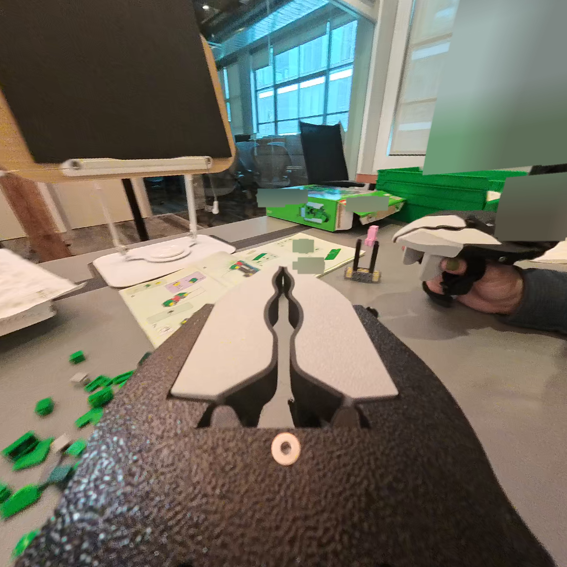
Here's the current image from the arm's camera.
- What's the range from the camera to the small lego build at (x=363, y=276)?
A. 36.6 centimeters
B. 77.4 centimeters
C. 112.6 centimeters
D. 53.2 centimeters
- A
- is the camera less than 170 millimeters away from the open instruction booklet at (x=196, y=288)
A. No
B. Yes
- A
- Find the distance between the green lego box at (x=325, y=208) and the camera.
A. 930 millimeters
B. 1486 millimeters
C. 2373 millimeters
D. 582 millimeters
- D
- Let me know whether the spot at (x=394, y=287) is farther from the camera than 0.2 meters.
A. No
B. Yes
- B
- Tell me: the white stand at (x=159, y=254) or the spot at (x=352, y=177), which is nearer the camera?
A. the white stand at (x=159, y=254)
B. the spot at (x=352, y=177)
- A
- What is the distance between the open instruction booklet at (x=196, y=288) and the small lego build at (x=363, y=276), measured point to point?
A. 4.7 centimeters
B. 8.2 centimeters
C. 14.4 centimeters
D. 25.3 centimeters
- D
